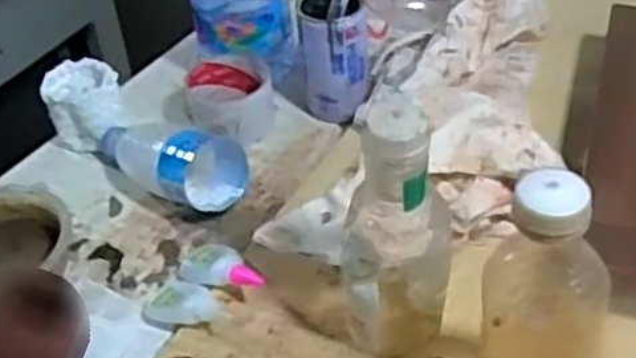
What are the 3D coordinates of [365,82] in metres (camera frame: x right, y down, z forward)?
(0.046, -0.094, 0.850)

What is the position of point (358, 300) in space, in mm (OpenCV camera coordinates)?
(28, 82, 602)

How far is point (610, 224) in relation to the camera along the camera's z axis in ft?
2.10

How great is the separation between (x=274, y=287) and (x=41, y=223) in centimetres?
23.8

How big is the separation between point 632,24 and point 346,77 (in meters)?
0.28

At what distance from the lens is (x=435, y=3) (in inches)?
38.39

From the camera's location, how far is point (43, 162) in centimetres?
86.0

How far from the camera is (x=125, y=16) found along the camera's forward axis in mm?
2131

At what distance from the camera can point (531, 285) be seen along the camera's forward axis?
0.49 metres

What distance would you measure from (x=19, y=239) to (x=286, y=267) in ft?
0.78

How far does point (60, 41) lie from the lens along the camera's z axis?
2.03 metres

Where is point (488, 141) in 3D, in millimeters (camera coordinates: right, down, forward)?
(136, -30, 692)

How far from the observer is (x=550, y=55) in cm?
90.0

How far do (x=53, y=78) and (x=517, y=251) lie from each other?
519mm

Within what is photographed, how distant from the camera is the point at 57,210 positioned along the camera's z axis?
0.75 m

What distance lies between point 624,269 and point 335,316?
0.22 meters

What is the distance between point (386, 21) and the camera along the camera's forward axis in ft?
3.20

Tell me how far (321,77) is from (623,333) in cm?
36.3
